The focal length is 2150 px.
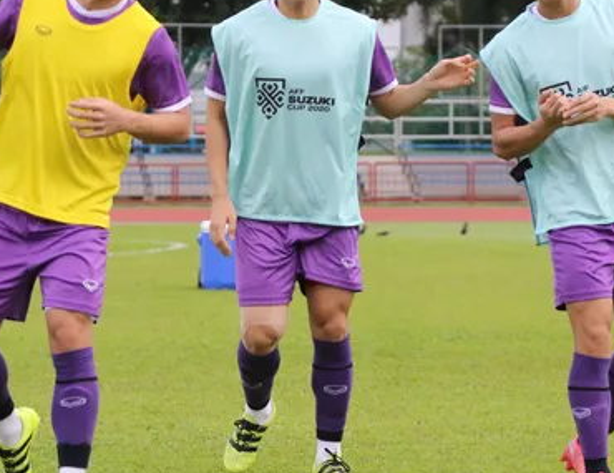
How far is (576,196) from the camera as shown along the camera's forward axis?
7.92 meters

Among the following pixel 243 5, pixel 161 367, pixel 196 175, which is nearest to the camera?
pixel 161 367

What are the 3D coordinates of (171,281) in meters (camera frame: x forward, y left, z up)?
(19.39, 1.22, -0.40)

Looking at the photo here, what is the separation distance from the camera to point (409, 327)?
1505cm

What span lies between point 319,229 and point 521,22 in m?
1.11

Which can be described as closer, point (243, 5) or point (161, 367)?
point (161, 367)

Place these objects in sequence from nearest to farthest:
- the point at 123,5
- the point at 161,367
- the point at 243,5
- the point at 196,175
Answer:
the point at 123,5
the point at 161,367
the point at 196,175
the point at 243,5

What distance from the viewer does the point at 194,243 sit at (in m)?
25.3

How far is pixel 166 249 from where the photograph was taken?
24118 mm

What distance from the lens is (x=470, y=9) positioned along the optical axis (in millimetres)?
48660

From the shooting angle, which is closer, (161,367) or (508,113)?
(508,113)

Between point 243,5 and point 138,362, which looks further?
point 243,5

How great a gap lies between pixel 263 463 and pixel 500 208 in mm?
26027

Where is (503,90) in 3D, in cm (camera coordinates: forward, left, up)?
(810, -74, 55)

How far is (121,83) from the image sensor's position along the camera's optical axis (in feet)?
24.6

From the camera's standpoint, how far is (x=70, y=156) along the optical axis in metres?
7.50

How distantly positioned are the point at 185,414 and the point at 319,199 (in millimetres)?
2405

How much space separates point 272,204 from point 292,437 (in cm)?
169

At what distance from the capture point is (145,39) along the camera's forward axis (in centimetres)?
751

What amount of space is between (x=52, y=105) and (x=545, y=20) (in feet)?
6.26

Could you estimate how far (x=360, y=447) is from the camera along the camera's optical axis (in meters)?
9.25

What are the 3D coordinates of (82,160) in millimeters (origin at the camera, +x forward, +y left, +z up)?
(7515, 787, 267)

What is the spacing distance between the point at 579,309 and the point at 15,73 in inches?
86.3
